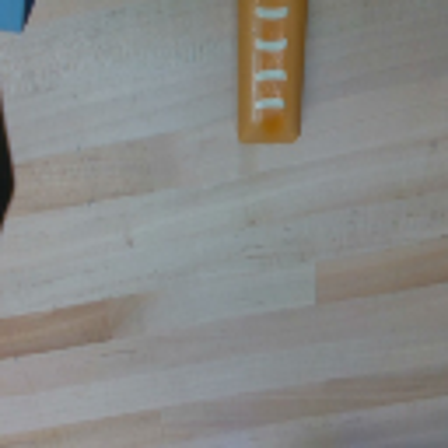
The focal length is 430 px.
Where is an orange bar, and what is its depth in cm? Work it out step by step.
Location: (271, 33)
Edges: (239, 71), (302, 71)
Size in pixels = 302 − 239 = 63 px
Real size ≈ 4.7 cm
Depth = focal length × real size / size in pixels = 430 × 4.7 / 63 = 32.1 cm
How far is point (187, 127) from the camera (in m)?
0.353
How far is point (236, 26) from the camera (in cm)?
32.9
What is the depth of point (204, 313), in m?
0.410
